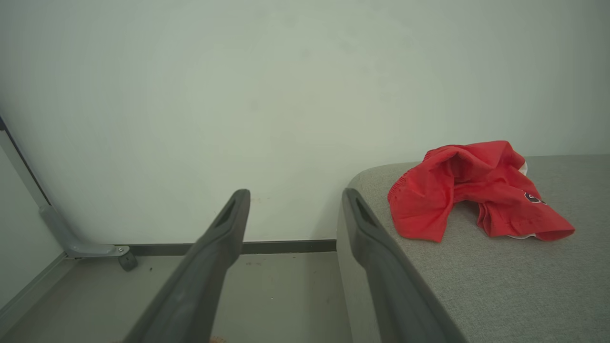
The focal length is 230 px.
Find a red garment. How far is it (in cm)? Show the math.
Location: (471, 172)
Edge pixels: (480, 143), (481, 227)
Size in the image = √((481 - 480)² + (227 - 143)²) = 84 px
Real size ≈ 11.5 cm
Distance from the camera = focal length × real size / size in the image = 230 × 11.5 / 84 = 31.5 cm
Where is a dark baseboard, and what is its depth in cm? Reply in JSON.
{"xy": [320, 246], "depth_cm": 74.3}
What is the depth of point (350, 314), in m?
0.434
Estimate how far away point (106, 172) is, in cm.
63.6
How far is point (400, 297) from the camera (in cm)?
6.3
